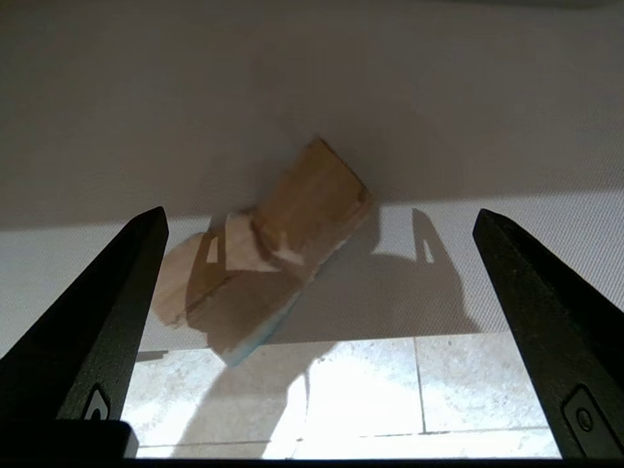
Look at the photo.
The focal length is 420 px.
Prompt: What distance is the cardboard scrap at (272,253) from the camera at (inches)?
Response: 7.7 inches

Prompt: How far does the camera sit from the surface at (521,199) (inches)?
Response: 8.6 inches

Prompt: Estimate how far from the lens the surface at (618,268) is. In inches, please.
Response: 8.5 inches

